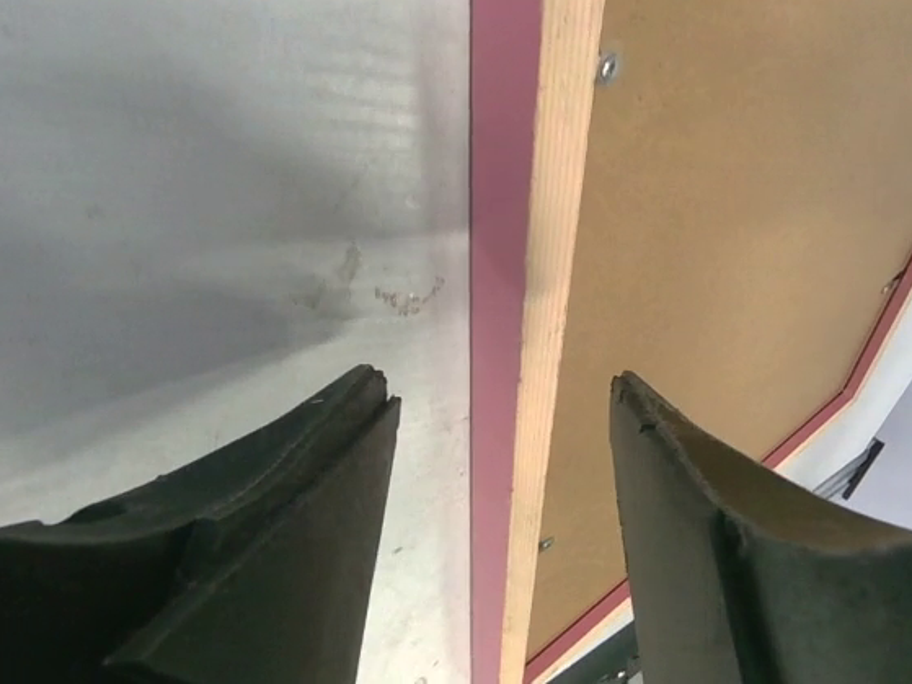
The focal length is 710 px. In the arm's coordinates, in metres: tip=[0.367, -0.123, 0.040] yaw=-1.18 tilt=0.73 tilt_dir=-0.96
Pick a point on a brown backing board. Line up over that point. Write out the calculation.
Brown backing board: pixel (816, 22)
Spot straight below the gripper: (407, 299)
Error right in the image ~ 0.137 m
Error up in the image ~ 0.036 m
Image right, in the arm's axes = (cos(yaw), sin(yaw)) = (cos(-1.18), sin(-1.18)) = (0.381, -0.925)
Image up, in the arm's axes = (-sin(yaw), cos(yaw)) = (0.925, 0.381)
Move = error right * image right + error up * image up = 0.137 * (0.381, -0.925) + 0.036 * (0.925, 0.381) = (0.085, -0.113) m
Goal = tip + move = (0.367, -0.123) + (0.085, -0.113) = (0.452, -0.236) m
Length of the move = sqrt(0.085**2 + (-0.113)**2) = 0.141 m
Lined up to begin with (within 0.02 m)? 0.141 >= 0.02, so no
